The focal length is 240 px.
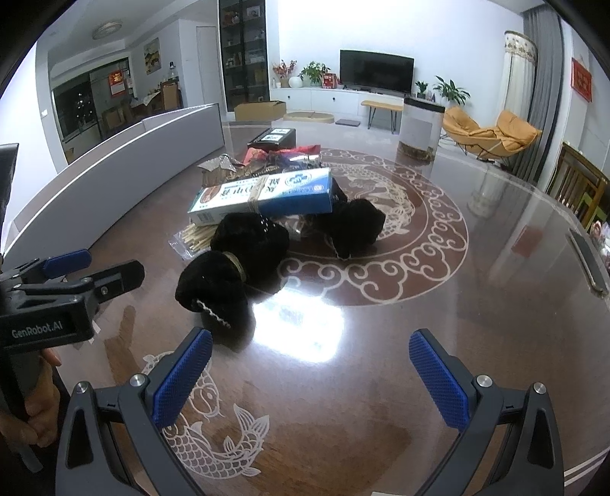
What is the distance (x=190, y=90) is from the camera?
3.094 m

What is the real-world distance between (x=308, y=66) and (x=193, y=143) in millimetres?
2927

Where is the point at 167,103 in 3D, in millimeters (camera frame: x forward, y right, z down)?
(2881, -2495, -2802)

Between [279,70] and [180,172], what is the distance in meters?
3.128

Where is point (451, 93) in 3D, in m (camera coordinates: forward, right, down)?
(1.751, 1.594, -1.890)

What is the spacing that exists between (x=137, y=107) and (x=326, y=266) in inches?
191.77

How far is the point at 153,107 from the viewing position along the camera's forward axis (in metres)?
2.774

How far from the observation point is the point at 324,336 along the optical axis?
164 mm

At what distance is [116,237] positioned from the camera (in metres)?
0.250

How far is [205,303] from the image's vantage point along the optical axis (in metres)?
0.143

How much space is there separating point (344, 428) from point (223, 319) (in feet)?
0.347

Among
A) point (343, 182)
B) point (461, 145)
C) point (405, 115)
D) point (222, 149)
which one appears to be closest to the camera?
point (343, 182)

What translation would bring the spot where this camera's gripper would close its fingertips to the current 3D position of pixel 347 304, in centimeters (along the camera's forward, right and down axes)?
(5.3, 3.0, -0.3)

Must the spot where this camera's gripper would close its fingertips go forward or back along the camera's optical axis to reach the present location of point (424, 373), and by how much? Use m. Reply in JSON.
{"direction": "back", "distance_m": 0.040}

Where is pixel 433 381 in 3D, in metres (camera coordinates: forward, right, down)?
(0.079, 0.052, 0.050)

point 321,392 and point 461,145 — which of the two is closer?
point 321,392

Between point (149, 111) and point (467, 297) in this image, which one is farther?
point (149, 111)

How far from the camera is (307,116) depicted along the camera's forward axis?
248.3cm

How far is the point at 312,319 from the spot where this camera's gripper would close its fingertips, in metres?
0.045

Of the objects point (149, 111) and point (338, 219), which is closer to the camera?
point (338, 219)

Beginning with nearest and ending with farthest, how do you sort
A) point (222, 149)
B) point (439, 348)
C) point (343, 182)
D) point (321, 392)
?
point (439, 348), point (321, 392), point (343, 182), point (222, 149)

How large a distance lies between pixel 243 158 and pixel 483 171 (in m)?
0.524

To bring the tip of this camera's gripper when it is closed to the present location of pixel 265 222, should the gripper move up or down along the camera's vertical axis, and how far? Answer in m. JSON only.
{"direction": "up", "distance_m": 0.070}

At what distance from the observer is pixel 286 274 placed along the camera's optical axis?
0.670ft

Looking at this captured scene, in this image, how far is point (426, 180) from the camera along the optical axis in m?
0.335

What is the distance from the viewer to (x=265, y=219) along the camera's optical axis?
19.6 cm

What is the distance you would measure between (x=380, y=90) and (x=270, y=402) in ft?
10.026
